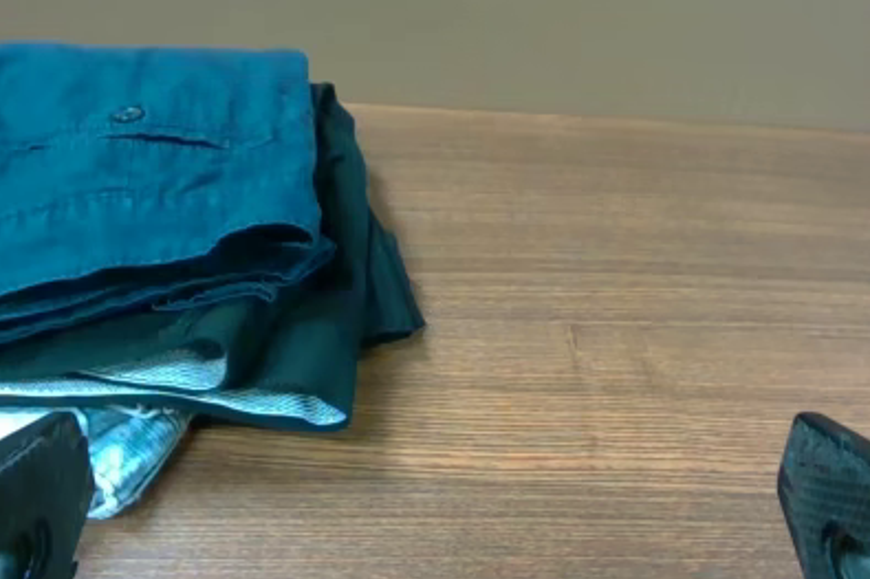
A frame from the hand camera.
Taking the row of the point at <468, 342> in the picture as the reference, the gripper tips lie below it.
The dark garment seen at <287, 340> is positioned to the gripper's left.
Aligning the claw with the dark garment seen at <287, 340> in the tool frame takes 61 mm left and 106 mm down.
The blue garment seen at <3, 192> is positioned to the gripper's left.
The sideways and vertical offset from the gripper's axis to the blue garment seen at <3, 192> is 184 mm left and 58 mm down.
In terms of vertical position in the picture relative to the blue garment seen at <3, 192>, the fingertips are further down.
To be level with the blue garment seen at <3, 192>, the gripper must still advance 198 mm.
